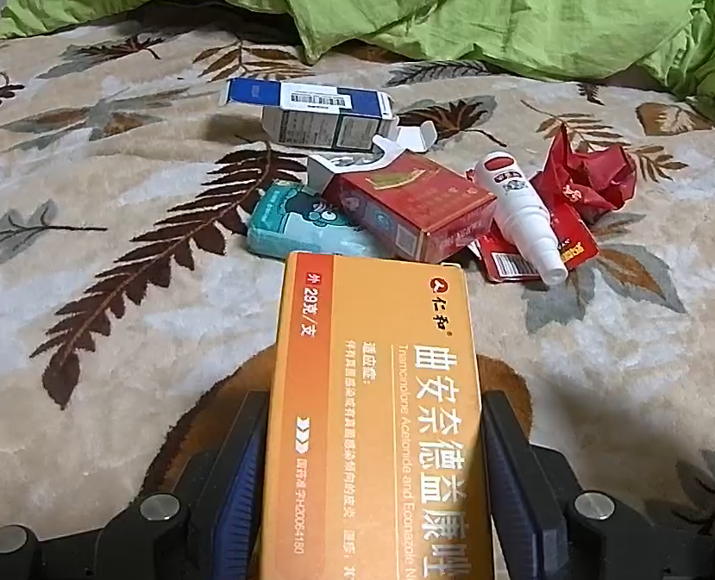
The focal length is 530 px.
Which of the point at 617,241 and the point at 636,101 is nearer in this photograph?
the point at 617,241

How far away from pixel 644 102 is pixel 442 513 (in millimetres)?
661

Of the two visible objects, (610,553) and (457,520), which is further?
(457,520)

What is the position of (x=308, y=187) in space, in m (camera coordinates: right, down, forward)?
(-0.027, -0.056, 0.288)

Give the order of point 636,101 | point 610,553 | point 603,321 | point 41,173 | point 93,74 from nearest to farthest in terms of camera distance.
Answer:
1. point 610,553
2. point 603,321
3. point 41,173
4. point 93,74
5. point 636,101

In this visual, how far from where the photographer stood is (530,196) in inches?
11.33

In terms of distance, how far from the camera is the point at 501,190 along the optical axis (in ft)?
0.97

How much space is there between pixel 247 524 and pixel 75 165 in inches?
12.34

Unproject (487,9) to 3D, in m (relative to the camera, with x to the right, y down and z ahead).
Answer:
(0.158, -0.342, 0.571)

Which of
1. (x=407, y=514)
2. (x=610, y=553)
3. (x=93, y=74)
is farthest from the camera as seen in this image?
(x=93, y=74)

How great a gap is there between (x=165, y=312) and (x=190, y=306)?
1.2cm

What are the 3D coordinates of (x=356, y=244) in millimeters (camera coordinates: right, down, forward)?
(0, -22, 258)

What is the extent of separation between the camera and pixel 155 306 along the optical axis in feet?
0.76

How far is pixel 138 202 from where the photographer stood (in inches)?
11.47

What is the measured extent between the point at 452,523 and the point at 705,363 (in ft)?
0.70

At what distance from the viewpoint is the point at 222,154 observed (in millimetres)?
338

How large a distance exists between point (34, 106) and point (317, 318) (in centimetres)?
43.5

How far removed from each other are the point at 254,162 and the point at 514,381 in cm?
21.8

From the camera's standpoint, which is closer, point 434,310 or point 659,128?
point 434,310

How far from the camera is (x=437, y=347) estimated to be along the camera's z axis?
118 millimetres

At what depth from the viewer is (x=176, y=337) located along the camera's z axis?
21.7 centimetres

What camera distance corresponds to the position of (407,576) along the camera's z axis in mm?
86

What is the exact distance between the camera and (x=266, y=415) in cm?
10.7
